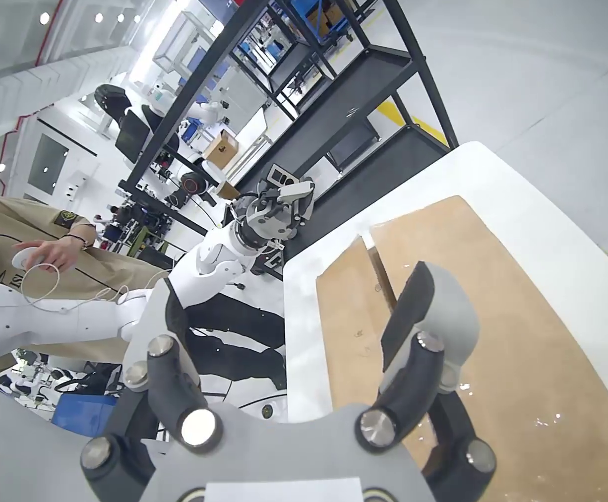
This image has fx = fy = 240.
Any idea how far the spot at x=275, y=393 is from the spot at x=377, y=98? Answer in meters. It's about 1.284 m.
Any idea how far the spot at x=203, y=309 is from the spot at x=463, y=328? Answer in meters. It's about 0.926 m.
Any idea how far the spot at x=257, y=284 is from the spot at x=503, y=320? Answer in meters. It's about 1.628 m.
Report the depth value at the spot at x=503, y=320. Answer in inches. Somewhere near 8.2 in.
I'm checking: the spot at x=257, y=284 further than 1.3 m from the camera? yep
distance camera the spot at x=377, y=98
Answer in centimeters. The depth is 60.6 cm.
